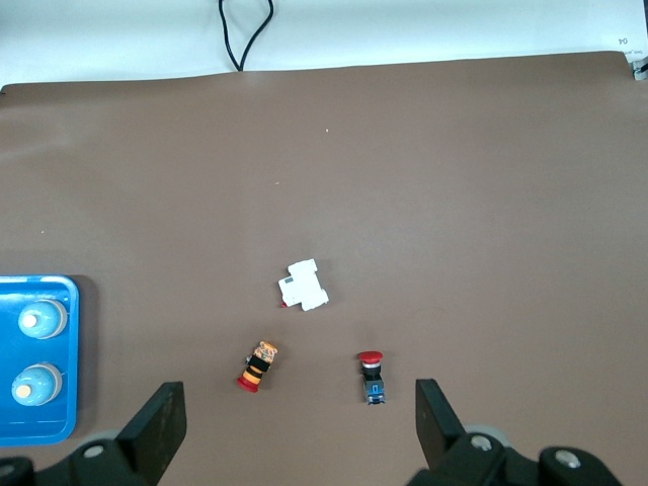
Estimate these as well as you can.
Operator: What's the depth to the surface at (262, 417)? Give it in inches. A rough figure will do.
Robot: The surface at (262, 417) appears at a camera distance of 26 inches.
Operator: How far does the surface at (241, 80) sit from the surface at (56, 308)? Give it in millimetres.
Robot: The distance of the surface at (56, 308) from the surface at (241, 80) is about 492 millimetres.
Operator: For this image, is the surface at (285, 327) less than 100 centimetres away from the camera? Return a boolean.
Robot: True
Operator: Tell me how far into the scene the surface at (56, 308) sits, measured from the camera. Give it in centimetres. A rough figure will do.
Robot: The surface at (56, 308) appears at a camera distance of 63 centimetres.
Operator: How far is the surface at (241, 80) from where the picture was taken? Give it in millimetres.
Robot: Measured from the camera, the surface at (241, 80) is 691 millimetres away.
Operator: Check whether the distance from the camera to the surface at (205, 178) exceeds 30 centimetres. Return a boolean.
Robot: True
